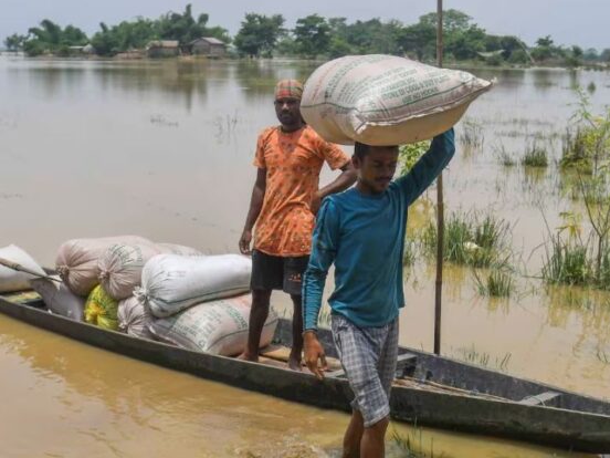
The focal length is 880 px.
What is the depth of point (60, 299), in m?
5.375
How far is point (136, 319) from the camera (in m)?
4.844
